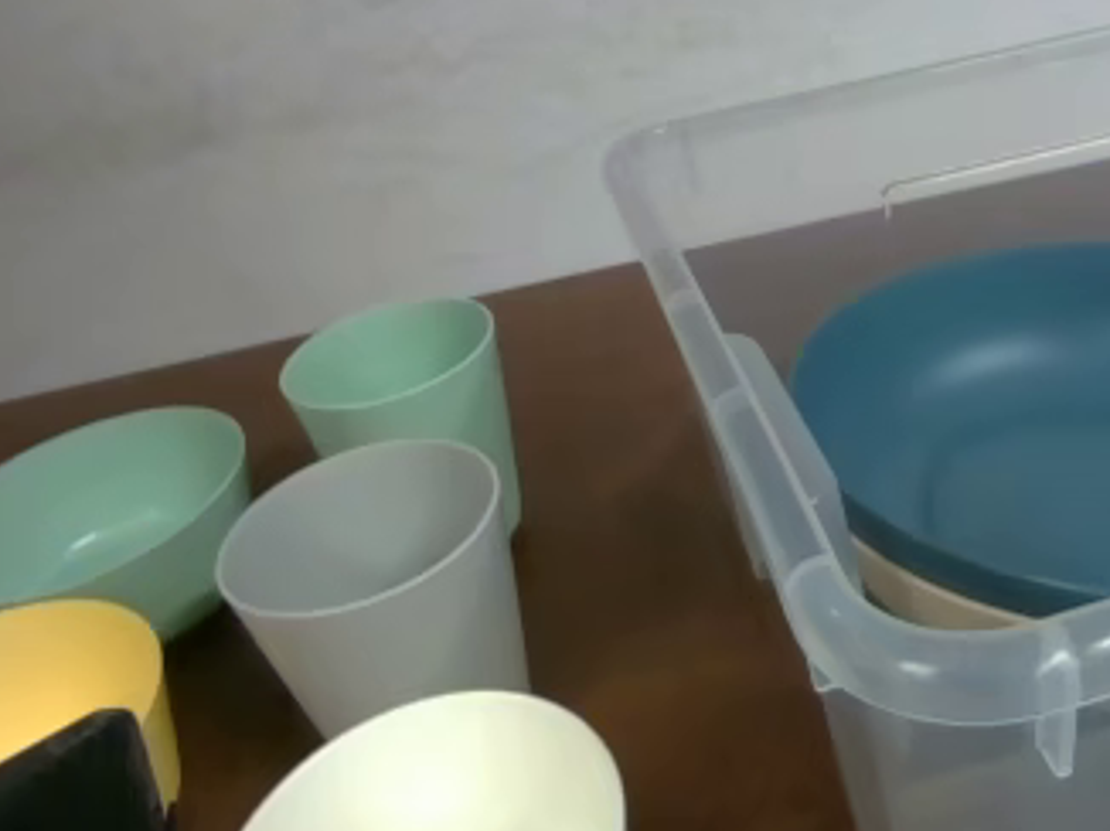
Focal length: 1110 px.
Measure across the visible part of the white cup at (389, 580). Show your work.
Actual size ≈ 7.0 cm
Endpoints: (241, 617), (508, 552)
Size in pixels = √((508 - 241)² + (617 - 552)²) = 275 px
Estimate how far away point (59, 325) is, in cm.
59.9
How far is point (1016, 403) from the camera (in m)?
0.396
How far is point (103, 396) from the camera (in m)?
0.597
